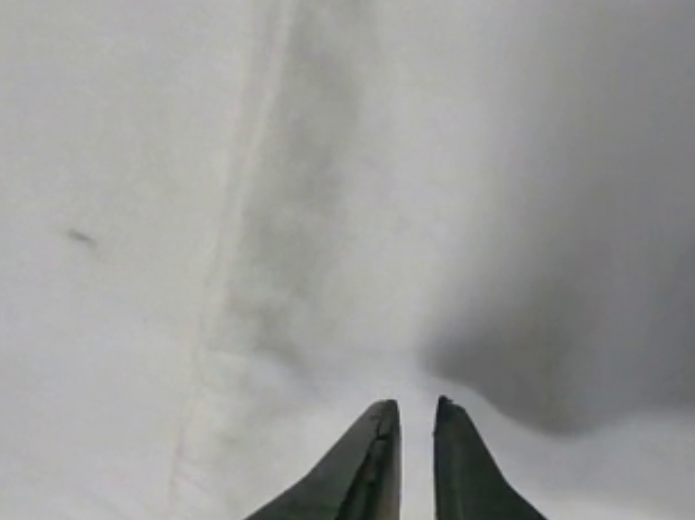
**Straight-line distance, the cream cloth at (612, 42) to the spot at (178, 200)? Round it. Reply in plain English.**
Straight-line distance, the cream cloth at (612, 42) to the spot at (178, 200): 3 inches.

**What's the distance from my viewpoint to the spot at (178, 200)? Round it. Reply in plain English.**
From the viewpoint of this photo, the spot at (178, 200) is 6 inches away.

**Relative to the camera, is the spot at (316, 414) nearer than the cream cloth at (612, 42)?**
No

